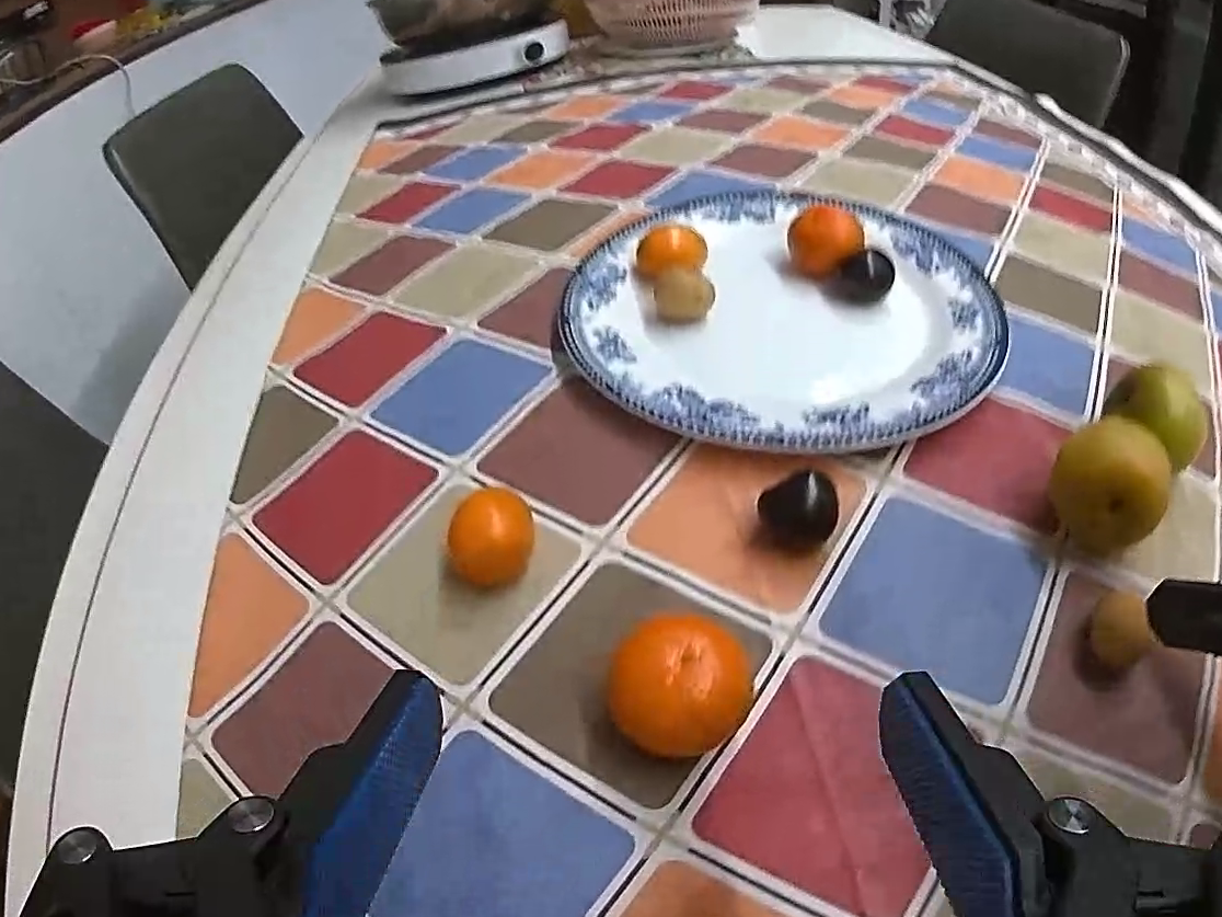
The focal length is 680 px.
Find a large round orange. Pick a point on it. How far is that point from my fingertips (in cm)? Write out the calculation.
Where the fingertips would meet: pixel (659, 678), depth ≈ 13.1 cm
Large round orange: pixel (680, 685), depth ≈ 17.1 cm
Forward = object depth − fingertip depth = 17.1 − 13.1 = 4.0 cm
Right of the fingertips ≈ 0.5 cm
Down from the fingertips ≈ 1.3 cm
Distance = √(forward² + right² + down²) = √(4.0² + 0.5² + 1.3²) = 4.2 cm
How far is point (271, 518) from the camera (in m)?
0.262
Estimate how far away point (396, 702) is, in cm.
10.4
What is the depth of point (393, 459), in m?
0.280
